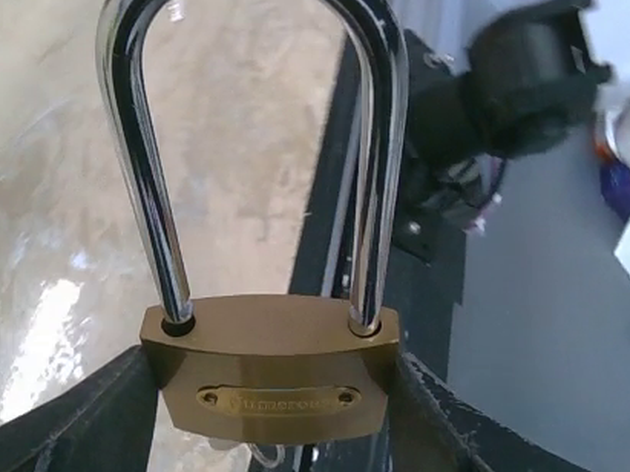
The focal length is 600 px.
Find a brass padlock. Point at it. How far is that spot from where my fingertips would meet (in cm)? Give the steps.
Where the fingertips would meet: at (271, 359), depth: about 14.8 cm
Brass padlock: at (269, 370), depth: about 13.2 cm
Ahead = object depth - fingertip depth = 13.2 - 14.8 = -1.6 cm
Right of the fingertips: about 0.0 cm
Down from the fingertips: about 0.0 cm
Straight-line distance = sqrt(ahead^2 + right^2 + down^2) = sqrt((-1.6)^2 + 0.0^2 + 0.0^2) = 1.6 cm
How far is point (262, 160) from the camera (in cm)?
37.6
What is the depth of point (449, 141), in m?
0.43
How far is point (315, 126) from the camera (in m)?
0.42
